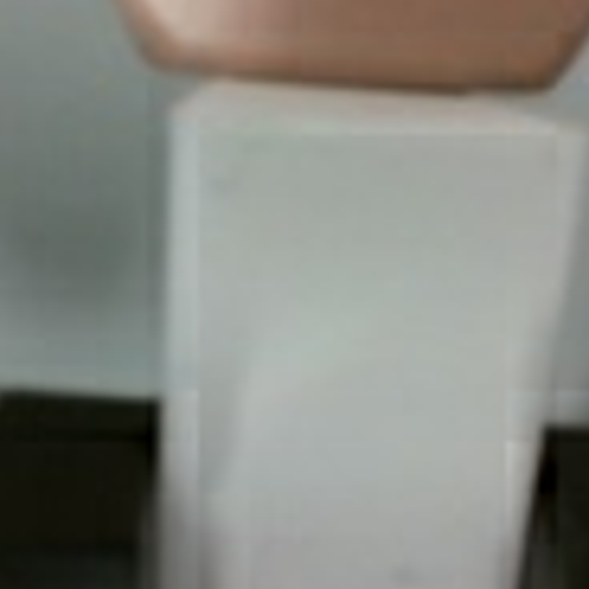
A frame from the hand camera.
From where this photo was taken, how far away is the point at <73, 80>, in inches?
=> That's 6.8 inches.
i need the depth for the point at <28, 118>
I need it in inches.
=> Close to 6.9 inches.
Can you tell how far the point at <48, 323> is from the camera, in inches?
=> 7.5 inches.
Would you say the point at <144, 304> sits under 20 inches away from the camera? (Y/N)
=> Y
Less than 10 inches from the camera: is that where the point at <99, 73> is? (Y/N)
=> Y
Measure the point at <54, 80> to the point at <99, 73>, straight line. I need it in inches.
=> Estimated: 0.3 inches.
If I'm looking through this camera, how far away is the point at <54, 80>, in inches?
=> Looks like 6.8 inches.
